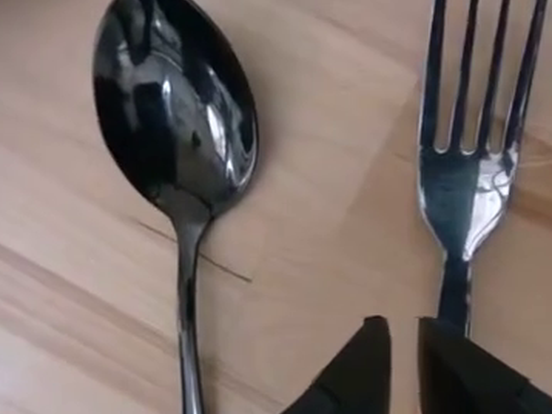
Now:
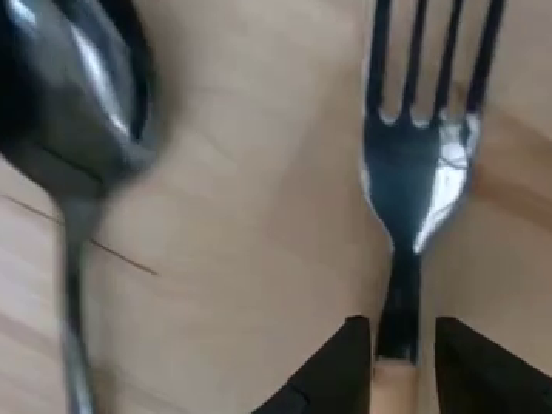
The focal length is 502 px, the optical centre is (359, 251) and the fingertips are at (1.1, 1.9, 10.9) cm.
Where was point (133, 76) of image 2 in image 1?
[240, 125]
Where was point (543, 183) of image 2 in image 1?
out of view
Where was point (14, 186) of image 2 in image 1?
[144, 213]
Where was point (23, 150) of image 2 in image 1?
[154, 185]
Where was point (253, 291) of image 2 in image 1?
[330, 295]
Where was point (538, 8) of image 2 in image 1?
out of view
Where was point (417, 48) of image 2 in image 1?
[464, 91]
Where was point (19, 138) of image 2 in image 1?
[151, 175]
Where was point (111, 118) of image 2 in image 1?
[222, 157]
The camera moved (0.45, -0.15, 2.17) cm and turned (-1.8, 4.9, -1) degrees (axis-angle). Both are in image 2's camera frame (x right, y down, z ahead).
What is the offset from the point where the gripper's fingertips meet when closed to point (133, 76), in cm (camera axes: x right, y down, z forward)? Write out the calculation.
Same point in image 1: (240, 125)
Lens distortion: small
Corrected for the turn = (240, 125) rotated by (1.8, -4.9, 1) degrees = (195, 102)
Parallax in x = 195 - 133 = 62 px
Pixels from centre = 195 - 359 = -164 px
Depth = (focal length * move right - pixels from centre * move ahead) / parallax = (502 * 0.45 - (-164) * 2.17) / 62 = (225.9 - (-355.88)) / 62 = 581.78 / 62 = 9.4 cm
Right of the camera = (x - centre x) * depth / focal length = (133 - 359) * 9.4 / 502 = -4.2 cm
Down from the camera = (y - centre y) * depth / focal length = (76 - 251) * 9.4 / 502 = -3.3 cm
From the fingertips = (right, down, depth) - fingertips = (-4.2, -3.3, 9.4) - (1.1, 1.9, 10.9) = (-5.3, -5.2, -1.5) cm
Between the fingers? no
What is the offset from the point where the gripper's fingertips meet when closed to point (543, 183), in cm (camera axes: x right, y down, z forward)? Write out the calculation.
Same point in image 1: out of view, so can't triangulate
Depth by eye ~ 10.4 cm
Right of the camera = (x - centre x) * depth / focal length = (543 - 359) * 10.4 / 502 = 3.8 cm
Down from the camera = (y - centre y) * depth / focal length = (183 - 251) * 10.4 / 502 = -1.4 cm
From the fingertips = (right, down, depth) - fingertips = (3.8, -1.4, 10.4) - (1.1, 1.9, 10.9) = (2.7, -3.3, -0.5) cm
Between the fingers? no
